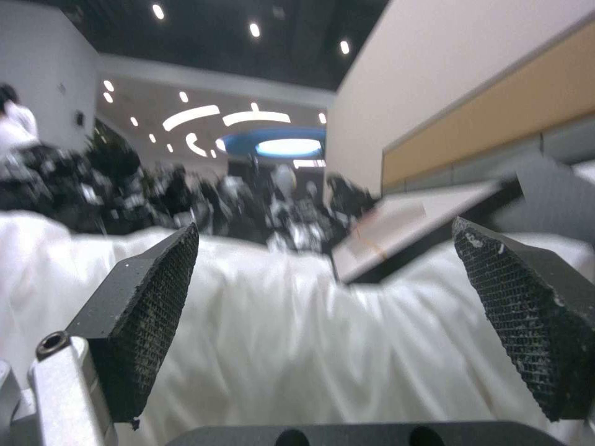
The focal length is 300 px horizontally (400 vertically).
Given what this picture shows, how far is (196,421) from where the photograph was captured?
0.35 meters

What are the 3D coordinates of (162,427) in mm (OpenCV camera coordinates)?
(-159, 179, 350)

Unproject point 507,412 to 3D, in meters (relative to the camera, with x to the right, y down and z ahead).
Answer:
(0.249, 0.171, 0.358)

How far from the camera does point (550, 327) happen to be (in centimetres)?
7.8

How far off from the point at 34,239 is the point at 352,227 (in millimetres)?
856

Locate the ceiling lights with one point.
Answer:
(254, 118)

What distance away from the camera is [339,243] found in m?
0.93

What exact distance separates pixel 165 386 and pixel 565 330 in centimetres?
38.3

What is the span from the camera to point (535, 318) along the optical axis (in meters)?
0.08

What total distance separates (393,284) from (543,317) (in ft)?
1.37

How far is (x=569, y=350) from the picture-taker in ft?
0.24

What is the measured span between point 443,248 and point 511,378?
163 mm

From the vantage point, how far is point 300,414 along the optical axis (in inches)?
14.51

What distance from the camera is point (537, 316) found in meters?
0.08

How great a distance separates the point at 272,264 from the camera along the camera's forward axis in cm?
48.3
